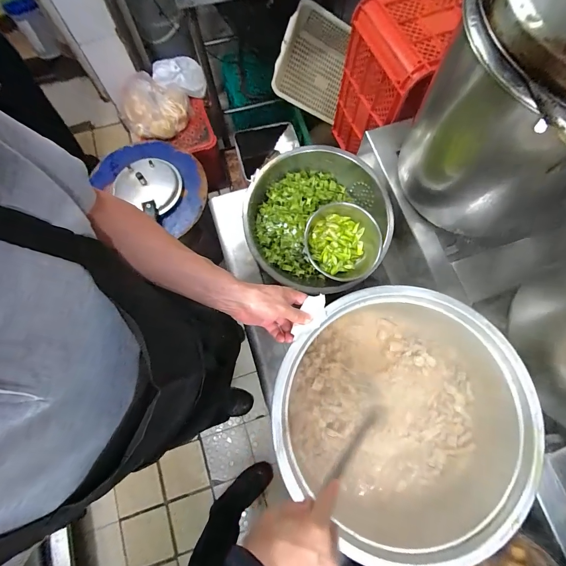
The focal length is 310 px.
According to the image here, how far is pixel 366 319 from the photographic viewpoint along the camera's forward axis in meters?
0.720

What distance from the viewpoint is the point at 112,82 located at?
1.394m

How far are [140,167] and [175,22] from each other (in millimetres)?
876

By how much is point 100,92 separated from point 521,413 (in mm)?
2281

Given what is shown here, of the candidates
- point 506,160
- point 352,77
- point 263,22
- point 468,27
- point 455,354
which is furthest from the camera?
point 263,22

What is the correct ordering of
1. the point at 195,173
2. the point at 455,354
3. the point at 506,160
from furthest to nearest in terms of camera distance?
the point at 195,173
the point at 455,354
the point at 506,160

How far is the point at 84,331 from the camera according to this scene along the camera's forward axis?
26.6cm

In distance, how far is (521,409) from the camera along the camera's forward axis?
522 mm

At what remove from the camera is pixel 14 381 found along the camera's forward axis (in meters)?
0.203

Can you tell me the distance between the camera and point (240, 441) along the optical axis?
1.377 metres

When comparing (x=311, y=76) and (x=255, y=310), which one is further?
(x=311, y=76)

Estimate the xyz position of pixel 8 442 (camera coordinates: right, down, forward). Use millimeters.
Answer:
(-179, 104, 203)

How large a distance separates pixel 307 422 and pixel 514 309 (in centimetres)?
48.9

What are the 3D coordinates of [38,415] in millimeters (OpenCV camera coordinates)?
(-174, 94, 221)

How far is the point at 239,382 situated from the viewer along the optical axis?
1.451 m

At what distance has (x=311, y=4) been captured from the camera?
1.128m

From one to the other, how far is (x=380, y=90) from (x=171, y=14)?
1245mm

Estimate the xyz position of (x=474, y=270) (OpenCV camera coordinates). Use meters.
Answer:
(0.434, -0.029, 0.707)

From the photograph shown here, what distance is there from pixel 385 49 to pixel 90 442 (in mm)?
999

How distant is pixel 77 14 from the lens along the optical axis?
1.175 meters

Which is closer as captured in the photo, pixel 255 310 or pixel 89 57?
pixel 255 310

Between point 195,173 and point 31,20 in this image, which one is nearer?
point 195,173

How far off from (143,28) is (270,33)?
27.89 inches
